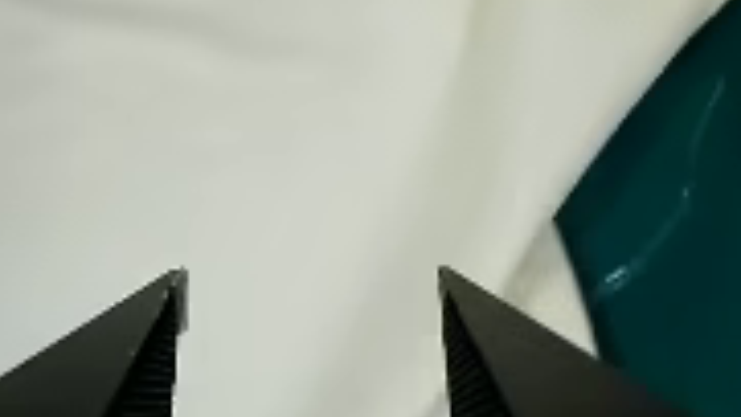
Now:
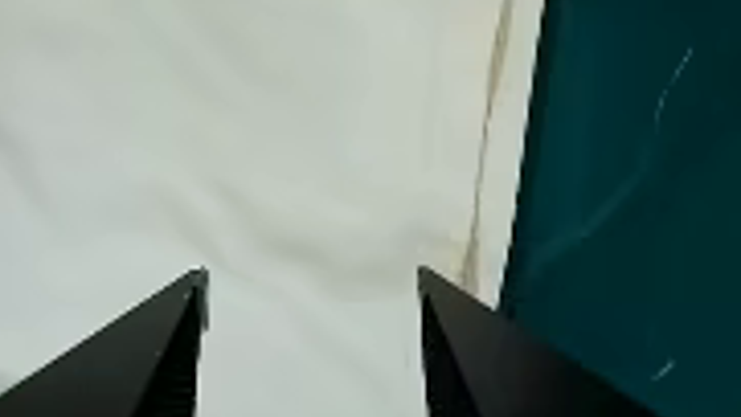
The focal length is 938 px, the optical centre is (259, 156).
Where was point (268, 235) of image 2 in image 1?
[314, 403]
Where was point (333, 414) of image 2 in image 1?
out of view
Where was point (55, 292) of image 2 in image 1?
out of view
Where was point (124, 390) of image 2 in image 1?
on the gripper
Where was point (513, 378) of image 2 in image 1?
on the gripper
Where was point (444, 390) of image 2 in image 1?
on the gripper
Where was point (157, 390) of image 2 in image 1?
on the gripper
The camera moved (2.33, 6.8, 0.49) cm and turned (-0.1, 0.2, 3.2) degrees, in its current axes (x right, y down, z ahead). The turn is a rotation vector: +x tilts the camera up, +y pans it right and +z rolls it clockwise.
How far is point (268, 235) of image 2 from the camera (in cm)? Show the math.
Same point in image 1: (314, 403)
Lens distortion: small
Without the rotation = (314, 403) rotated by (0.1, -0.2, -3.2) degrees = (324, 398)
Parallax in y = 398 - 235 = 163 px
Pixels from centre = 398 - 156 = 242 px
Depth = (focal length * move down - pixels from centre * move ahead) / parallax = (938 * 6.8 - 242 * 0.49) / 163 = (6378.4 - 118.58) / 163 = 6259.82 / 163 = 38.4 cm
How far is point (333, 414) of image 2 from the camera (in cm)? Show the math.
Same point in image 1: out of view, so can't triangulate
Depth by eye ~ 39.7 cm
